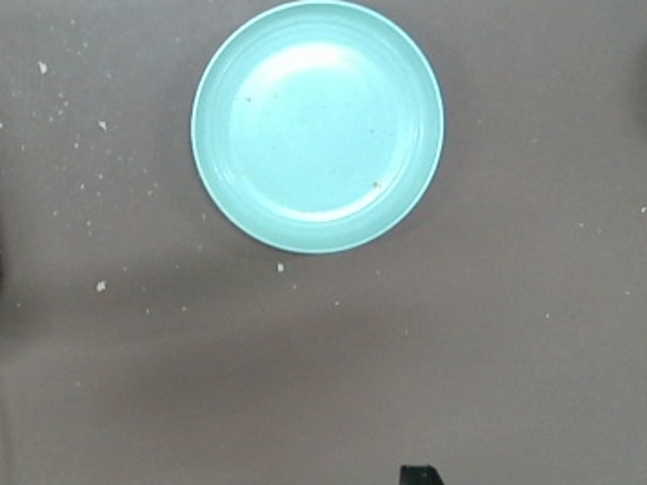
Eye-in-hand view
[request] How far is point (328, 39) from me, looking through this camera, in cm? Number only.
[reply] 55.2
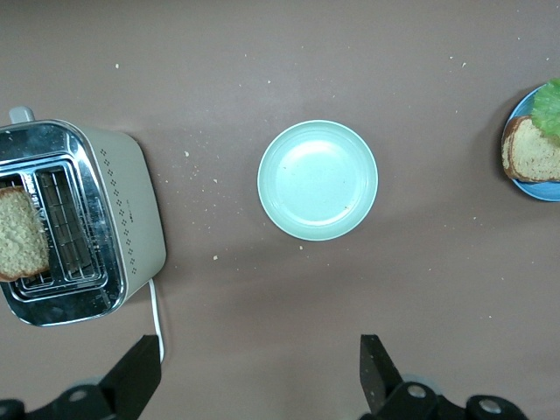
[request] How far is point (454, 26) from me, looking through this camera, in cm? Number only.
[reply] 54.9
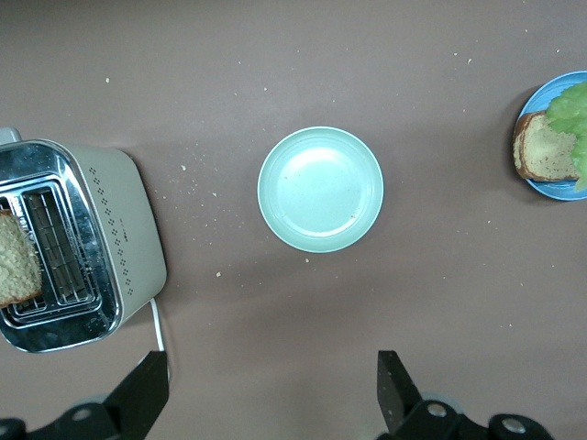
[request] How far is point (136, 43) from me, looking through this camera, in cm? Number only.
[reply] 54.6
